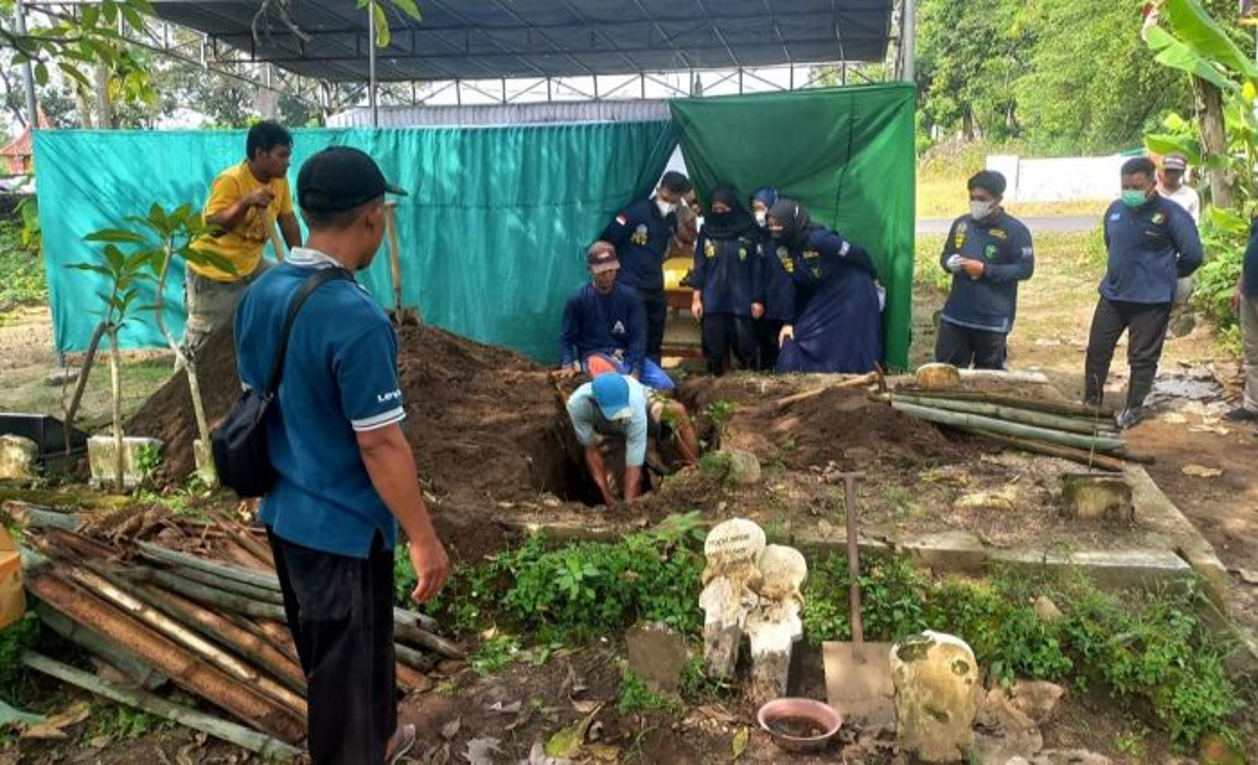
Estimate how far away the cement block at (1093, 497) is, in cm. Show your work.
Edge pixels: (1061, 497), (1133, 497)
True size ~ 32.3 cm
Size in the image = 1133 - 1061 = 72 px
Focal length ~ 910 px
Distance = focal length * true size / size in the image = 910 * 32.3 / 72 = 408.2 cm
